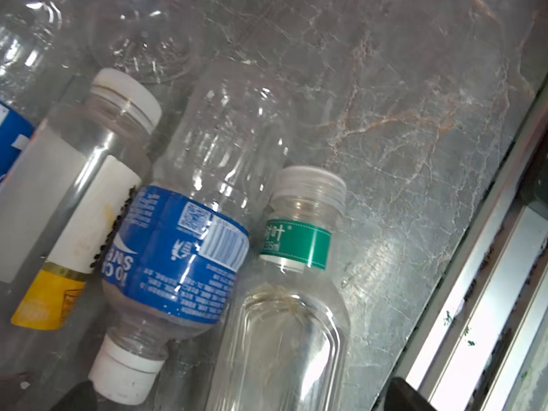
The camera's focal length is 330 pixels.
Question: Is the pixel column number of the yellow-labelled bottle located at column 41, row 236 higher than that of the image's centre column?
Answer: No.

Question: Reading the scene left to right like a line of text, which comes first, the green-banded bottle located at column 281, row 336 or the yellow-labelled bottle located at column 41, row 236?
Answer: The yellow-labelled bottle.

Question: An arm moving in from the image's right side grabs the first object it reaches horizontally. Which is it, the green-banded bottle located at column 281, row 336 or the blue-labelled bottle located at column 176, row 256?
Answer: The green-banded bottle.

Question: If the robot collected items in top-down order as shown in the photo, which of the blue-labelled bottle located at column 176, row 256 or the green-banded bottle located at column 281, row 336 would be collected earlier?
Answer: The blue-labelled bottle.

